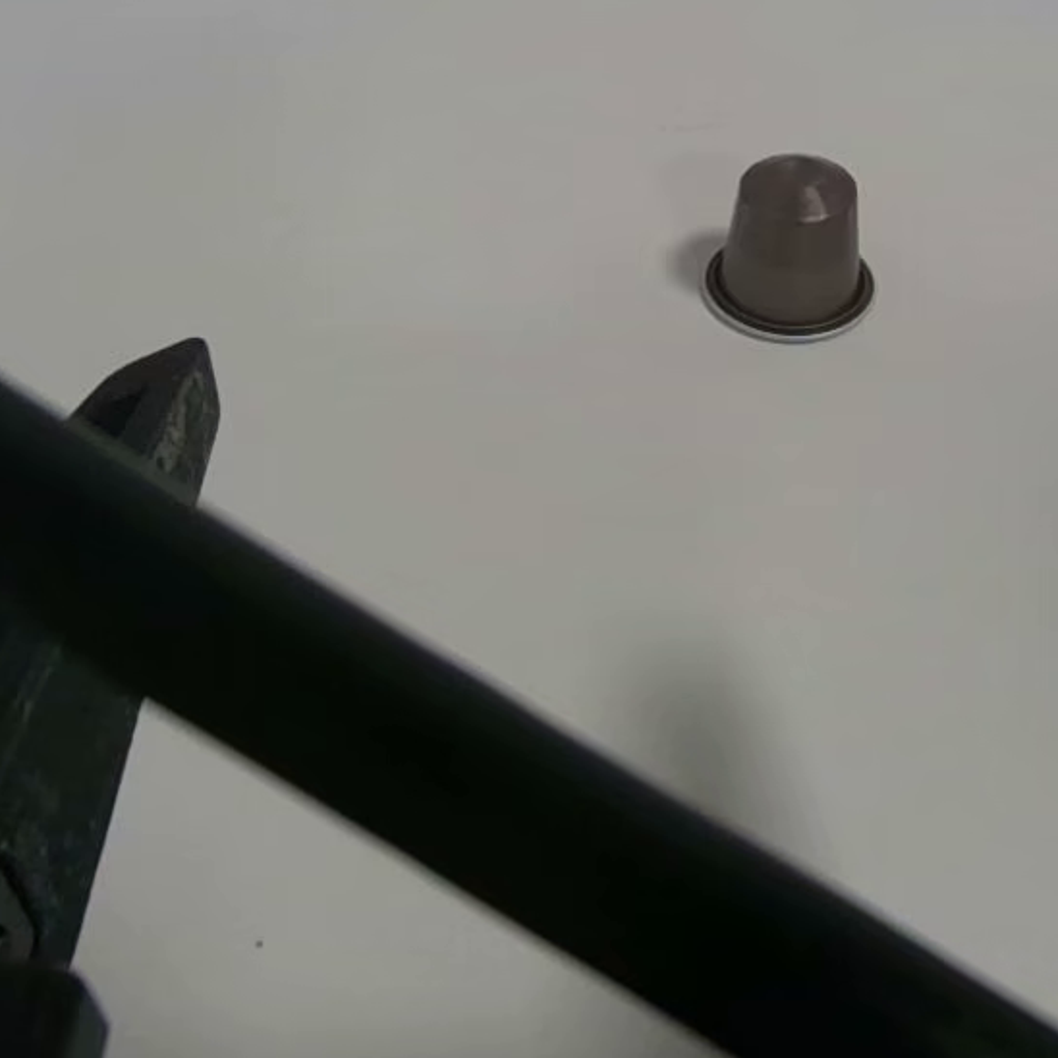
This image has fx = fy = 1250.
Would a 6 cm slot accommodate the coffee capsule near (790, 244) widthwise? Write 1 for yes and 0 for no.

1

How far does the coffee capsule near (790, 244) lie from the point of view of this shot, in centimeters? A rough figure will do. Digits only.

29

